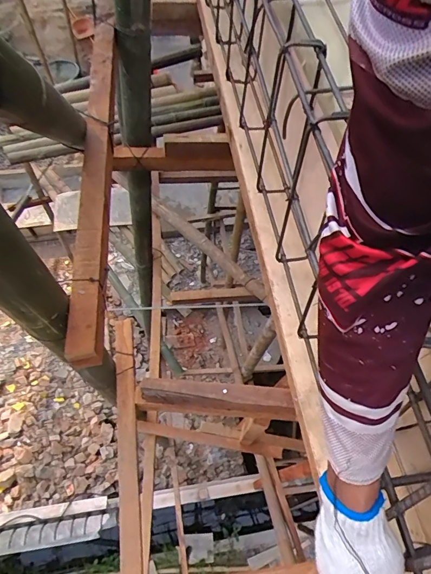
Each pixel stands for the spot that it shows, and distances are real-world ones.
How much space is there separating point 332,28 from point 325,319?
68.6cm

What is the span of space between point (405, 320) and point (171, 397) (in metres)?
0.57

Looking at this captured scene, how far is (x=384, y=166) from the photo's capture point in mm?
231

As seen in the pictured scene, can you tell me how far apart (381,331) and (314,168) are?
0.56 meters

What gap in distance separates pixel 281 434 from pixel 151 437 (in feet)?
1.52

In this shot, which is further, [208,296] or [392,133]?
[208,296]

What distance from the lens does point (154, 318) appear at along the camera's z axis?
5.402 ft

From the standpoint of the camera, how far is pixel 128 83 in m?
0.92

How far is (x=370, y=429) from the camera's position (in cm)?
31.9

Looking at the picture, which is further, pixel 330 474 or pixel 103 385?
pixel 103 385

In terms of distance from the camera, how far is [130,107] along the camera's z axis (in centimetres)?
99.0

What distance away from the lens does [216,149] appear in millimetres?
1116

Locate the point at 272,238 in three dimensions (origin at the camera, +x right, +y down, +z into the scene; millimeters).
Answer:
(126, -107, 854)

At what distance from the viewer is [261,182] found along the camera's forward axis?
33.21 inches

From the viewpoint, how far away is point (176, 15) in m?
1.43

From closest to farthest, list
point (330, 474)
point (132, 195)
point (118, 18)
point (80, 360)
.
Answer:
point (330, 474)
point (80, 360)
point (118, 18)
point (132, 195)

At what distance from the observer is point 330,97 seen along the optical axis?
0.64 meters

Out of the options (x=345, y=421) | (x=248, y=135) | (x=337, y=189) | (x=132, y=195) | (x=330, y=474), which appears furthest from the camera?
(x=132, y=195)

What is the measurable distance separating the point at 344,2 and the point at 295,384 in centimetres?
73.6

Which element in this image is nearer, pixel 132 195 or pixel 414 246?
pixel 414 246

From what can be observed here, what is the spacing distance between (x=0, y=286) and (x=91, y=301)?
0.15 meters

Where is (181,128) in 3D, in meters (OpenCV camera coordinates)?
(-0.183, -0.845, 2.066)

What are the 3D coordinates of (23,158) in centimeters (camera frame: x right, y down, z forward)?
(-91.9, -61.6, 184.9)
